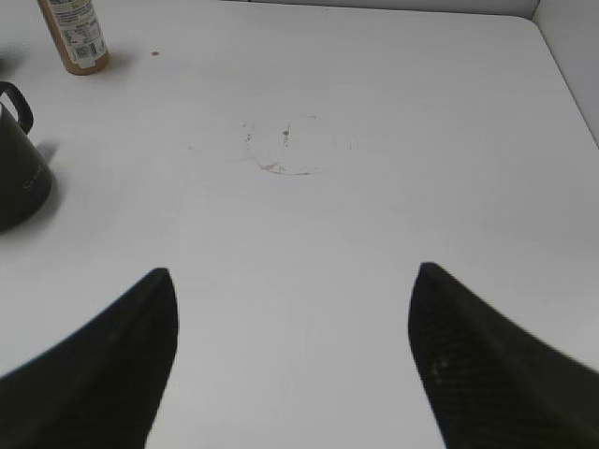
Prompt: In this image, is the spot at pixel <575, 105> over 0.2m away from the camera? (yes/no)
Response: Yes.

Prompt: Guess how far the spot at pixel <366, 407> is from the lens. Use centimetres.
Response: 30.3cm.

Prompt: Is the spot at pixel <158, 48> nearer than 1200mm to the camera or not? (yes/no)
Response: Yes.

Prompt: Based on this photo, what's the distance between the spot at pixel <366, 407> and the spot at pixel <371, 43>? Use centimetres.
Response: 44.0cm.

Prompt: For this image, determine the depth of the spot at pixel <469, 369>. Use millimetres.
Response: 89mm.

